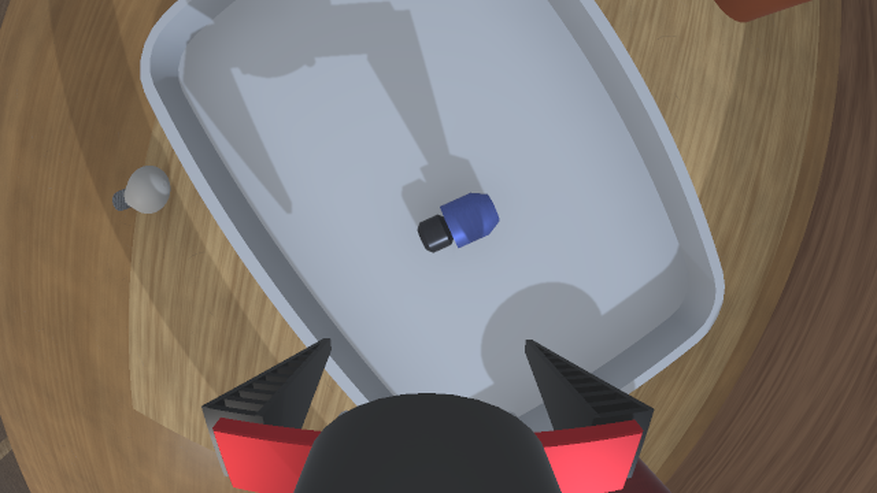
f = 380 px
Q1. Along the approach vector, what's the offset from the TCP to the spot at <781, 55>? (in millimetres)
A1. 47 millimetres.

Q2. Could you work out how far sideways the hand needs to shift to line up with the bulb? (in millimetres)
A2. 150 millimetres left.

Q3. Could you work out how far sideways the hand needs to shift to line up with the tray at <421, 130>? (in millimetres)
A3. 3 millimetres left.

